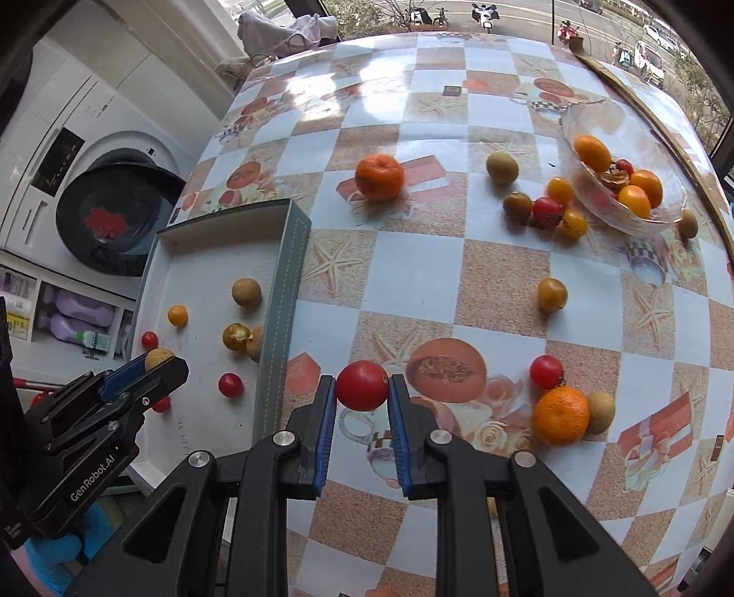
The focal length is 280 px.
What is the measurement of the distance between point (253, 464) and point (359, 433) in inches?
5.07

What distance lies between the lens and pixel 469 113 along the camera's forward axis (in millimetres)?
212

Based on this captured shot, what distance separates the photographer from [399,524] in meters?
0.156

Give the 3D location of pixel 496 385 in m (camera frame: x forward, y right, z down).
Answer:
(0.161, 0.087, 0.046)

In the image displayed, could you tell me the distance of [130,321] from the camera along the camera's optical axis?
2.611 ft

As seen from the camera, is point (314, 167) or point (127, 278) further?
point (127, 278)

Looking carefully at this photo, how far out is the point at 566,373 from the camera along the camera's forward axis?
14.6 cm

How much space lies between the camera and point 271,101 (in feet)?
1.059

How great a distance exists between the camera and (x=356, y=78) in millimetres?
276

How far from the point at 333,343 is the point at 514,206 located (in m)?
0.163

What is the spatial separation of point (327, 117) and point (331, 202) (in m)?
0.133

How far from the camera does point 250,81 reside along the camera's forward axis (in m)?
0.364

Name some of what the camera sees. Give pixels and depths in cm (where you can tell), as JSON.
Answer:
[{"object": "glass bowl", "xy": [597, 120]}, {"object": "tablecloth", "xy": [413, 271], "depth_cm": 19.6}, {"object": "tray wall", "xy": [280, 294], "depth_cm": 19.6}]

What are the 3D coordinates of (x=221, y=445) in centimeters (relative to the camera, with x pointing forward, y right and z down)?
(20.8, -12.2, 11.6)

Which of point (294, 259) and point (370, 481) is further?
point (294, 259)

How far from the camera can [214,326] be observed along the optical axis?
0.784 feet

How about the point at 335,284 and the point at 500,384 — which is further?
the point at 335,284

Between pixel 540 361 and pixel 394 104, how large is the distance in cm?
28.1
